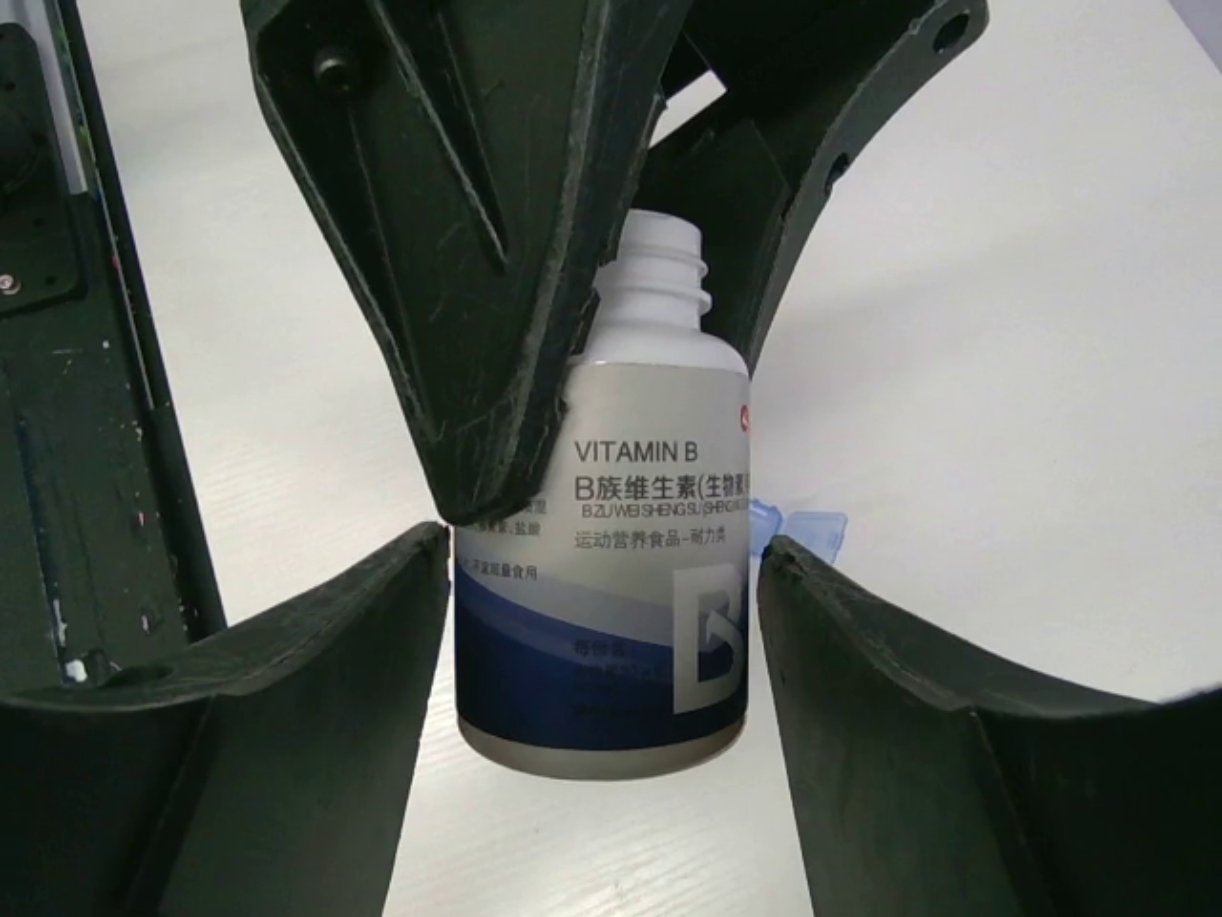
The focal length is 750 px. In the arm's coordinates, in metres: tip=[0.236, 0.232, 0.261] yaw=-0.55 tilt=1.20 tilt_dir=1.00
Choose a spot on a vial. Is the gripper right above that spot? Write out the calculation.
Vial: pixel (600, 602)
Where the gripper would land: (599, 548)
Gap right in the picture: about -0.002 m
Gap up in the picture: about -0.016 m
Picture right, in the arm's axes = (cos(yaw), sin(yaw)) = (cos(-0.55), sin(-0.55)) = (0.853, -0.523)
Picture up, in the arm's axes = (-sin(yaw), cos(yaw)) = (0.523, 0.853)
Move = gap right * picture right + gap up * picture up = -0.002 * (0.853, -0.523) + (-0.016) * (0.523, 0.853) = (-0.010, -0.013) m
Target = tip + move = (0.236, 0.232) + (-0.010, -0.013) = (0.226, 0.219) m
Distance to move = sqrt((-0.010)^2 + (-0.013)^2) = 0.016 m
Lined up (within 0.02 m)? 0.016 < 0.02, so yes
